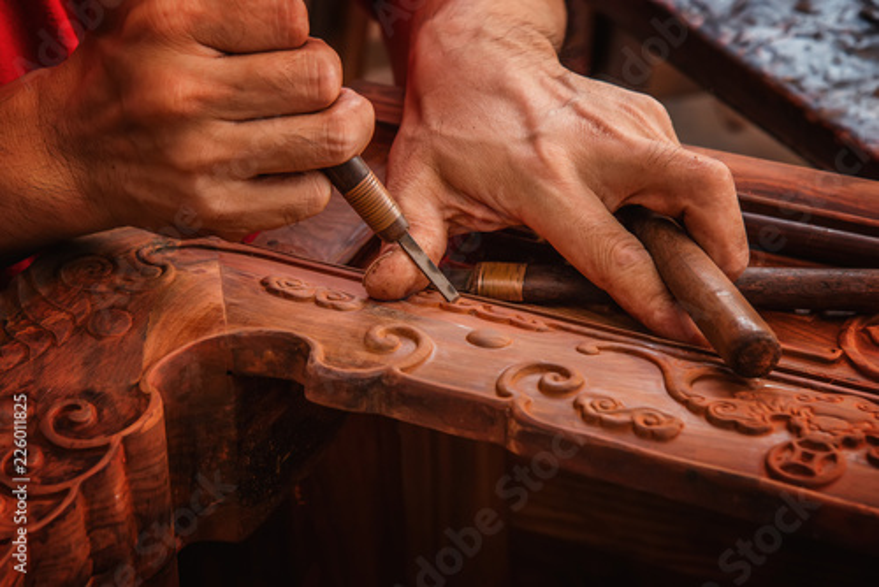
is the carving tool near (705, 294) thinner than 0.04 meters across
1: No
2: Yes
2
